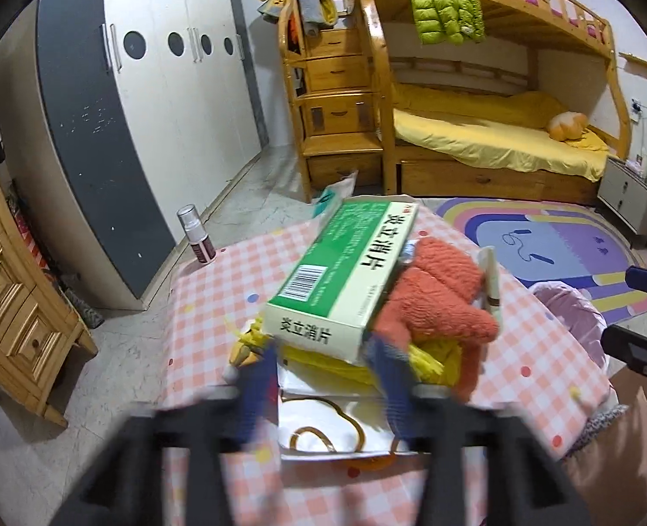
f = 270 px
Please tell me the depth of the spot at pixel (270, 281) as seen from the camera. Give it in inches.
13.7 in
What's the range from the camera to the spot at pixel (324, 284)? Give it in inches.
7.1 in
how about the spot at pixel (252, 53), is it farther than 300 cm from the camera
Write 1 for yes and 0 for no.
0
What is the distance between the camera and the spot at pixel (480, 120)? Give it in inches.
59.0 in
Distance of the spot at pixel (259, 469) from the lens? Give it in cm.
16.8 cm
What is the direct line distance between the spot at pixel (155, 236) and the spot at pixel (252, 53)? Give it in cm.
213.2 cm
